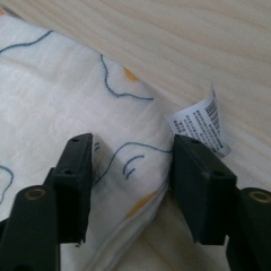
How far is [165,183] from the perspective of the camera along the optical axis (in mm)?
86

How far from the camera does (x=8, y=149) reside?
0.089m

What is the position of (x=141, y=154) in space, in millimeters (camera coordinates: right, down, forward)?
(2, 6, 86)

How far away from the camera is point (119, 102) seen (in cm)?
9.2

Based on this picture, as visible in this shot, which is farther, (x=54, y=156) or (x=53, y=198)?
(x=54, y=156)

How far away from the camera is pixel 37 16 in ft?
0.484

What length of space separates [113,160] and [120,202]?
0.015m

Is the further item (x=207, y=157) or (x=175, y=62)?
(x=175, y=62)

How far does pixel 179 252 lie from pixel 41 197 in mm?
73

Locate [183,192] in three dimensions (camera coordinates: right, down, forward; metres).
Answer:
(0.015, 0.018, 0.081)

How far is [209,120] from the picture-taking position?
0.125 m

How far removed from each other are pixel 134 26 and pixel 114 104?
0.240 feet

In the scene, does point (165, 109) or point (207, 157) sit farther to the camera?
point (165, 109)

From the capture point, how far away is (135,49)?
0.454ft

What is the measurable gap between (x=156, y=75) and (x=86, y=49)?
0.154ft

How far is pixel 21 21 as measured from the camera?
0.106m

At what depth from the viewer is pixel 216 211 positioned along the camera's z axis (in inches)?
2.82
